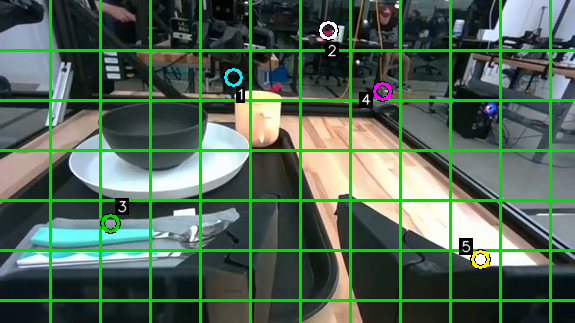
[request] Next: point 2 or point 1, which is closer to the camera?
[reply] Point 1
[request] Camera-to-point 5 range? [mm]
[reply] 323 millimetres
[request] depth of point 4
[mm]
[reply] 4326 millimetres
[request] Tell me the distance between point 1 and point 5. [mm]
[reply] 570 millimetres
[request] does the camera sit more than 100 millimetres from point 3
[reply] Yes
